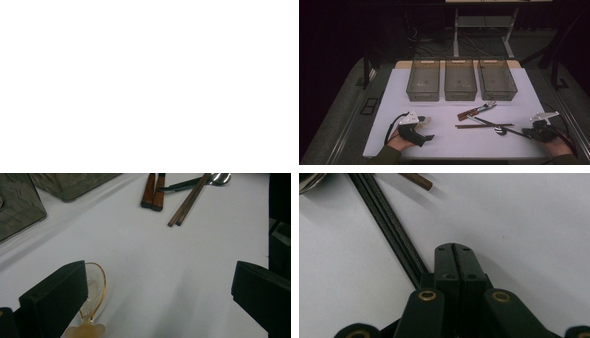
The extra depth of the spot at (439, 212) over the spot at (487, 313) is 5.0 centimetres.
Seen from the camera, the black chopsticks located at (383, 210) lies at a depth of 11.6 centimetres.
Measured in 3D, the distance from the black chopsticks located at (383, 210) to the spot at (317, 205) is 3.8 centimetres.
